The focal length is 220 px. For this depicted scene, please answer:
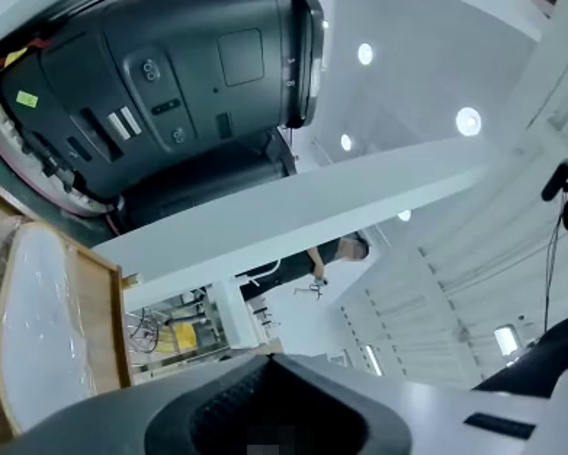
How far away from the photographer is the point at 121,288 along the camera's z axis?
0.338 m

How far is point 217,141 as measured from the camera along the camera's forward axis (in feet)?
2.515

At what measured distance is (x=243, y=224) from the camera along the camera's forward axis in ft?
2.520

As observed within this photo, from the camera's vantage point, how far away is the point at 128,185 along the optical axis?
73.0 centimetres

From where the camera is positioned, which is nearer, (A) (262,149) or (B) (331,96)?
(A) (262,149)

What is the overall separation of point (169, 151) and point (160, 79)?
0.261m

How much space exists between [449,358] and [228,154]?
3449 mm

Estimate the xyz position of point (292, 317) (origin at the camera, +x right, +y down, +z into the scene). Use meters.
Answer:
(0.176, 1.687, 3.880)

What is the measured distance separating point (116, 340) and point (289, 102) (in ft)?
2.800

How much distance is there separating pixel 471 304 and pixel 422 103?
7.561 ft

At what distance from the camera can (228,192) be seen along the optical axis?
41.84 inches

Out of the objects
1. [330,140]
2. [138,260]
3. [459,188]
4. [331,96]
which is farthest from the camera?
[330,140]

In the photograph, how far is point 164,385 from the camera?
0.063 meters

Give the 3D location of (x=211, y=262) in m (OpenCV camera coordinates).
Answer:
(-0.249, 0.117, 0.716)

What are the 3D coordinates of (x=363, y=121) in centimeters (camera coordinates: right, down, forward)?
(119.8, -160.6, 310.0)

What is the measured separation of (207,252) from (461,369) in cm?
337.3

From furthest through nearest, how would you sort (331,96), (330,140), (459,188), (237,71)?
1. (330,140)
2. (331,96)
3. (459,188)
4. (237,71)

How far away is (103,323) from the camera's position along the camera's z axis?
0.267 meters

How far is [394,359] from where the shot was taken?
3.312 metres

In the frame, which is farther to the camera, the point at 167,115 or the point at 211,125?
the point at 211,125

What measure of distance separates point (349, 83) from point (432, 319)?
11.627ft

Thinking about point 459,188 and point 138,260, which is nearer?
point 138,260

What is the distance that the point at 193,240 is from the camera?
731 mm
